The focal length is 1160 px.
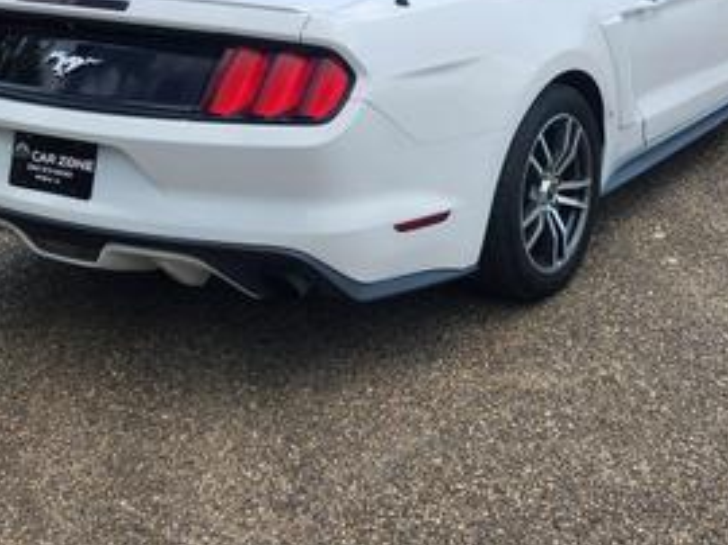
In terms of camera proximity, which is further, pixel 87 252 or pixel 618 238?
pixel 618 238

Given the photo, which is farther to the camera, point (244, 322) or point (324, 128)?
point (244, 322)

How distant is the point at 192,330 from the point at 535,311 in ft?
3.63

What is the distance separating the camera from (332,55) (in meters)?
3.02

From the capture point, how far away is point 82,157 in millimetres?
3271

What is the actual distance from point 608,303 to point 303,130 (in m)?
1.41

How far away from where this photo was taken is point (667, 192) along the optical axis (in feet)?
16.3

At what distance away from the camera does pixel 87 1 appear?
3.26 meters

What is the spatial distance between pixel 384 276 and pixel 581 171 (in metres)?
1.03

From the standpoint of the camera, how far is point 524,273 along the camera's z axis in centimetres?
372

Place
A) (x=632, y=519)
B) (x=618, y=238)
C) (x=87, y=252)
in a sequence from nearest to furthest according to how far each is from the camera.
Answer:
(x=632, y=519)
(x=87, y=252)
(x=618, y=238)

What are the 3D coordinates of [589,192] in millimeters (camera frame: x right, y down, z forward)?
(785, -275, 4010)

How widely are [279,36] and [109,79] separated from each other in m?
0.55

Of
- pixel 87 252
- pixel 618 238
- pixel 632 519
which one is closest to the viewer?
pixel 632 519

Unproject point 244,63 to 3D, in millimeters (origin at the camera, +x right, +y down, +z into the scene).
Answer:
(-312, -549, 3065)

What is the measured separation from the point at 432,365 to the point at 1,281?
167 centimetres

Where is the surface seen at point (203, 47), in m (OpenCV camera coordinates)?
(-0.43, -0.60, 3.13)

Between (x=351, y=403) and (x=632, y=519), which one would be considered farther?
(x=351, y=403)

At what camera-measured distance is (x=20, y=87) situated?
343cm

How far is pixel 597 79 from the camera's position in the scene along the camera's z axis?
3.90m

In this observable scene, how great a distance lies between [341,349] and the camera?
3.69 m

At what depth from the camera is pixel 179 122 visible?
310 centimetres

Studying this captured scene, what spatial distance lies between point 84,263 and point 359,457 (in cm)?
97
